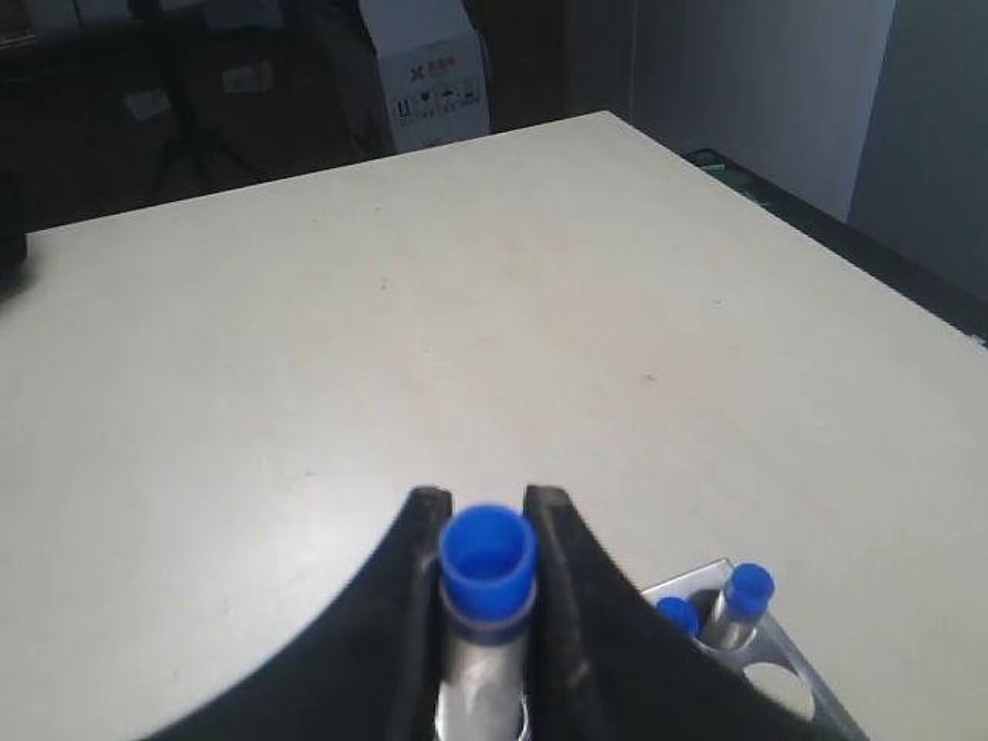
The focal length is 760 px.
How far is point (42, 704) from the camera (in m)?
0.321
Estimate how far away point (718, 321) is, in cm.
51.0
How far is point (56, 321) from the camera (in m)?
0.559
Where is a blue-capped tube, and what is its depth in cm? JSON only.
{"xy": [749, 587], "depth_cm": 21.2}
